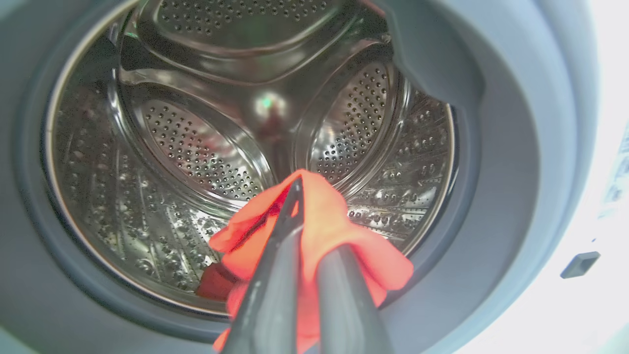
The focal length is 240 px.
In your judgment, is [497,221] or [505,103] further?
[497,221]

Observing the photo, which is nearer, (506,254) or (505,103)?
(505,103)

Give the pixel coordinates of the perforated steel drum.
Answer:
(196,147)

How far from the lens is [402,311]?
22.9cm

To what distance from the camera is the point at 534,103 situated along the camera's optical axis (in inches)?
3.73

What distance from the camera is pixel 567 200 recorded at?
12.4 cm

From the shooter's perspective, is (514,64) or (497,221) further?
(497,221)

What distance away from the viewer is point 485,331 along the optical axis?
0.194 meters

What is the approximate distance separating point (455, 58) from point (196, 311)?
1.015 ft

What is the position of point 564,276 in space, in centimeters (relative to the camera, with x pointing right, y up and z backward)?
(18.2, -7.6, -16.6)

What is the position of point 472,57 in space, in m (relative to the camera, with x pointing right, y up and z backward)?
(0.074, 0.052, -0.110)

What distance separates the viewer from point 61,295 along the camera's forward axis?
5.99 inches

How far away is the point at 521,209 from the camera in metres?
0.139

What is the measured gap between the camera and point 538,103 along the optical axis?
9.5cm

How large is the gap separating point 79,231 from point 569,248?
13.89 inches

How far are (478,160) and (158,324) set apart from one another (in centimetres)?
30.6

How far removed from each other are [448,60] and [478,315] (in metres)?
0.179

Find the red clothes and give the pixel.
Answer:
(338, 230)

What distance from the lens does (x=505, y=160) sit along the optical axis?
141 millimetres
